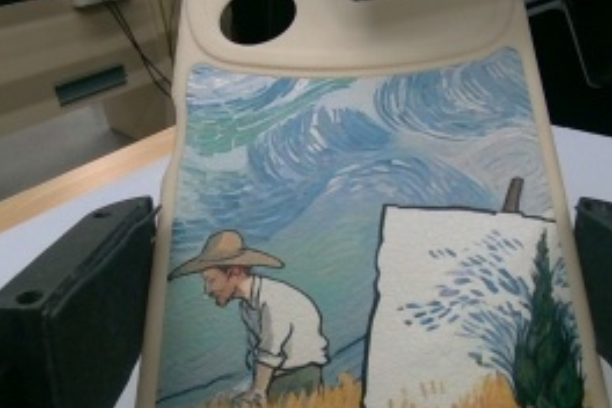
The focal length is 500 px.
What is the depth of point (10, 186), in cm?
176.6
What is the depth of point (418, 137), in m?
0.094
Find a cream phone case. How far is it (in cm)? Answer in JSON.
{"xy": [367, 339], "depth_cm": 7.9}
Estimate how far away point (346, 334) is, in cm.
8.0
